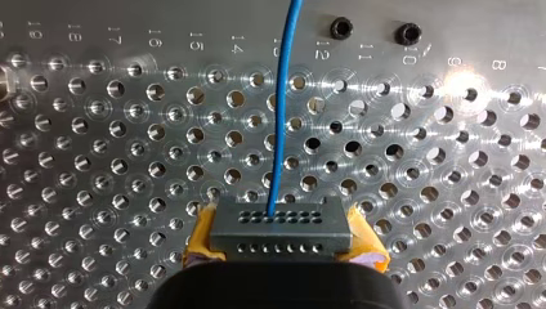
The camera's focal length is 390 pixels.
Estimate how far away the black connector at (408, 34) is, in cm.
17.3
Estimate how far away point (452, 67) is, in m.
0.179
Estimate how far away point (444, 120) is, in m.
0.186
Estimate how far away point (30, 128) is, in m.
0.203
